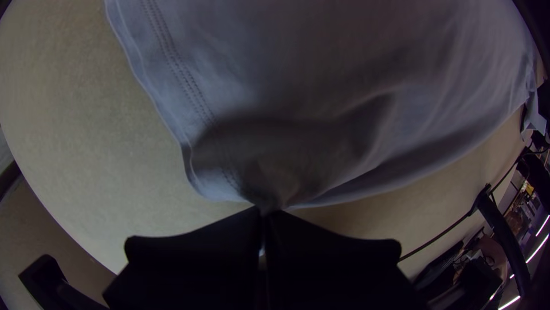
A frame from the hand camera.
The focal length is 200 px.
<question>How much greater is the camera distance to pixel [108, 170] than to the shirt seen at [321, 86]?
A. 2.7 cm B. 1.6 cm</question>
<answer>A</answer>
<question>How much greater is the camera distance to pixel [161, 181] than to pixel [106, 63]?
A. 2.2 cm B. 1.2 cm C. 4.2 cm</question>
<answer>C</answer>
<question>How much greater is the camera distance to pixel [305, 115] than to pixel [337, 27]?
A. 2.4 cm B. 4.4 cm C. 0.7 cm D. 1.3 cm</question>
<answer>A</answer>
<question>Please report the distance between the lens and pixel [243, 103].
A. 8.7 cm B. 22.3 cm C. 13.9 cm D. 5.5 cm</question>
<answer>A</answer>
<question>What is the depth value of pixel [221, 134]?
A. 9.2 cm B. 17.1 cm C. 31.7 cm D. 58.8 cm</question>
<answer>A</answer>
